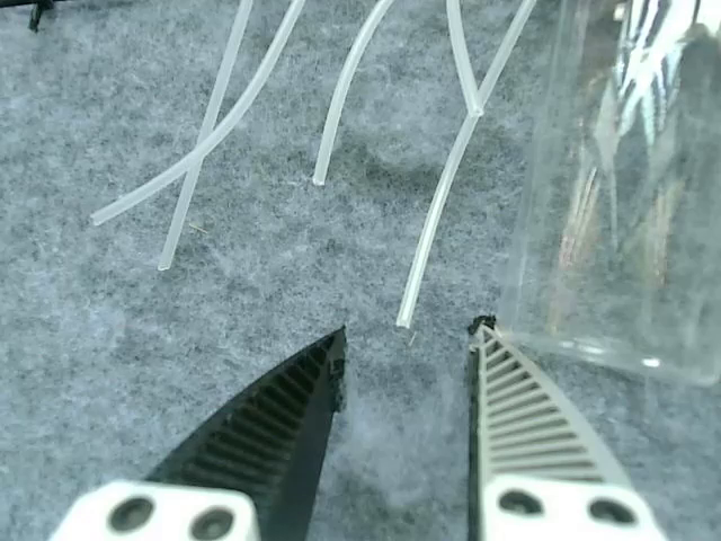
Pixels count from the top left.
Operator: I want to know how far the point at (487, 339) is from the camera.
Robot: I'd say 0.123 meters.
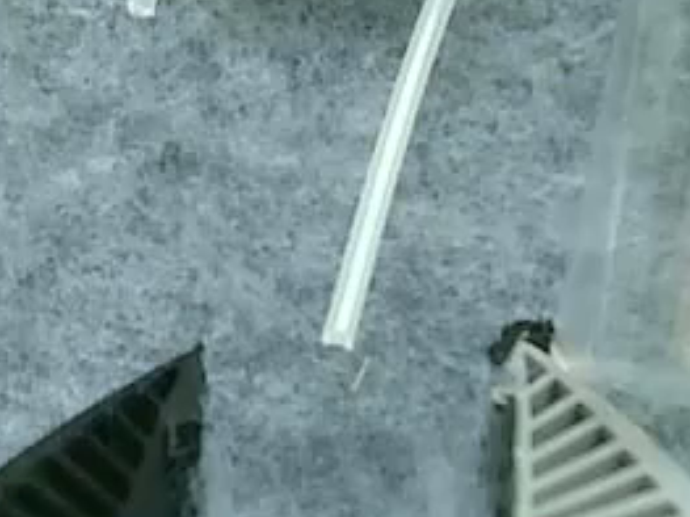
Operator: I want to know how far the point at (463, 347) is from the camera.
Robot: I'd say 0.134 meters.
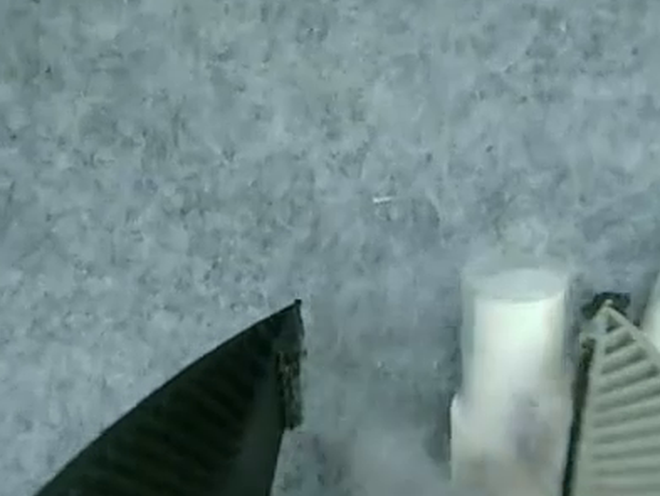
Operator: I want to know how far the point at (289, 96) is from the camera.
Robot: I'd say 0.124 meters.
